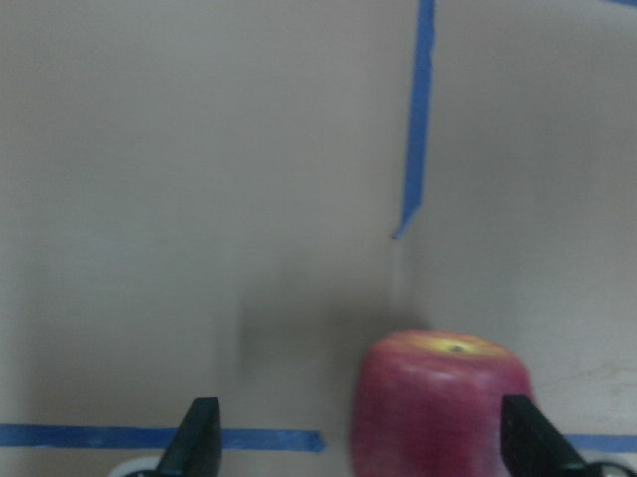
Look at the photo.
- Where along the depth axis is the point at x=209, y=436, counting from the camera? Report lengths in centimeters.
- 13.3 centimetres
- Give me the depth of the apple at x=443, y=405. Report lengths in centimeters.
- 16.4 centimetres
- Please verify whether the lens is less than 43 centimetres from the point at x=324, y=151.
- yep
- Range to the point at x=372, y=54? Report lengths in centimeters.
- 21.8 centimetres
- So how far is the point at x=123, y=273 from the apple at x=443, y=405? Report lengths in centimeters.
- 14.2 centimetres
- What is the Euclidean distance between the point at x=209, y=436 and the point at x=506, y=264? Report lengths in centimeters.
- 16.6 centimetres
